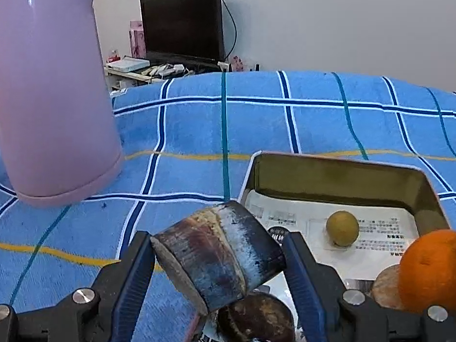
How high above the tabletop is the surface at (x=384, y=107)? 3.4 centimeters
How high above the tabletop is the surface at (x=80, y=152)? 3.9 centimeters
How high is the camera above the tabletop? 16.4 centimeters
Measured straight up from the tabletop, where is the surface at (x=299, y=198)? 0.0 centimeters
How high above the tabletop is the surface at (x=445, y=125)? 2.2 centimeters
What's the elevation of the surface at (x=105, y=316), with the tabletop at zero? 9.3 centimeters
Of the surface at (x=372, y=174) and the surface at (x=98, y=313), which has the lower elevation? the surface at (x=372, y=174)
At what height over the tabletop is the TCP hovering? 6.6 centimeters
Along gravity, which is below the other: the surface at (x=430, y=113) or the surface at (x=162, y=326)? the surface at (x=162, y=326)
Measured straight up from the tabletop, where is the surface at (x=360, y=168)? 3.7 centimeters
